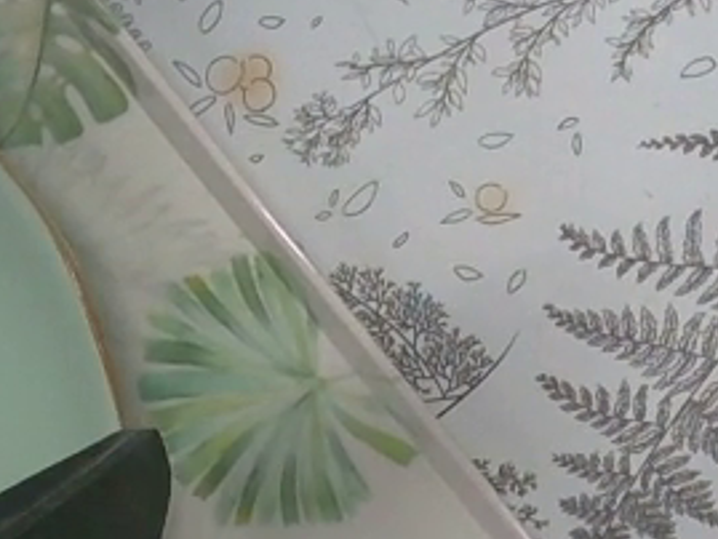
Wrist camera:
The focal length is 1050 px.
Input: Depth reading at the spot at pixel column 254, row 358 (millimeters)? Roughly is fine. Format: JSON
Output: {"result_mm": 263}
Input: Along the viewing direction, how far away is the spot at pixel column 660, row 228 (millimeters)? Roughly is fine. Format: JSON
Output: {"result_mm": 252}
Input: Let me check the distance from the spot at pixel column 545, row 420 to the spot at pixel column 254, row 358. (Unit: millimeters) Roughly is fine. Format: JSON
Output: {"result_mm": 74}
Input: What's the z-distance of the spot at pixel column 396, row 76 from the camera (millimeters)? Roughly is fine. Format: JSON
Output: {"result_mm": 259}
Input: For this image, determine the depth of the spot at pixel column 545, row 420. (Unit: millimeters) Roughly is fine. Format: JSON
Output: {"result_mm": 260}
Input: Could you estimate how far the spot at pixel column 137, row 305 is from the camera (millimeters)? Roughly is fine. Format: JSON
Output: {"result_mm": 266}
Input: What depth does the camera see the spot at pixel column 209, row 193 at (millimeters)? Roughly is fine. Format: JSON
Output: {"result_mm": 263}
